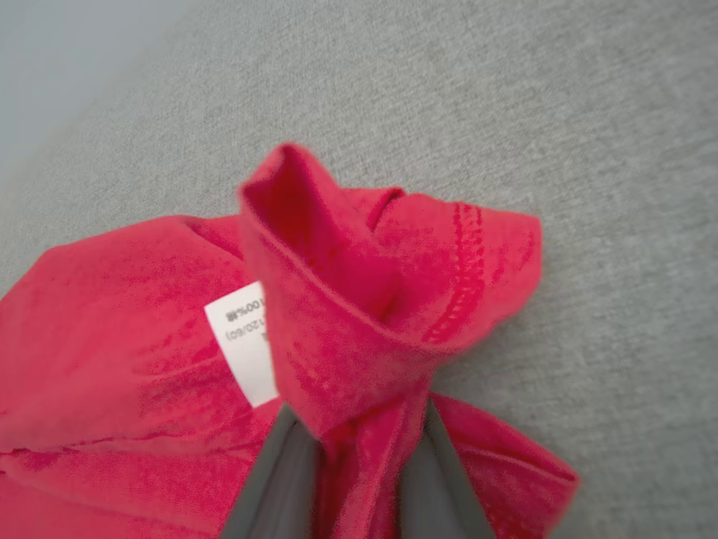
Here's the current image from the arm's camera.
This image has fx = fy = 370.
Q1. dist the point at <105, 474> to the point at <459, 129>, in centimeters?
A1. 15.1

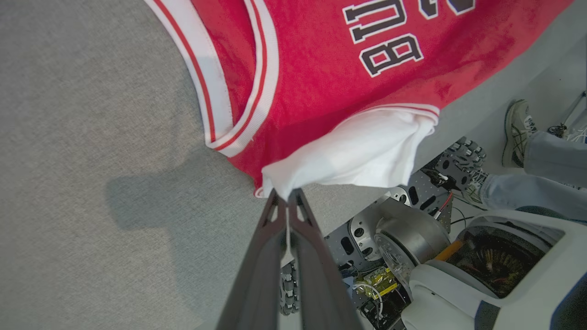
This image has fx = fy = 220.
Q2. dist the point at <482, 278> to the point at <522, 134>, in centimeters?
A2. 93.3

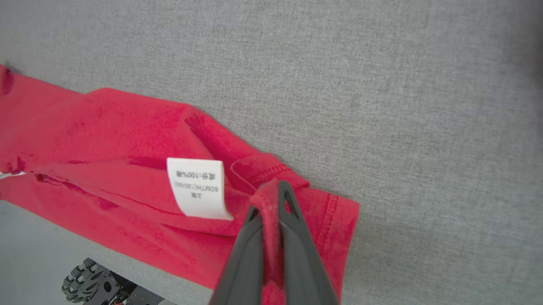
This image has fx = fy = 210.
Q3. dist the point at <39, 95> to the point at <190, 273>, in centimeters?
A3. 23.5

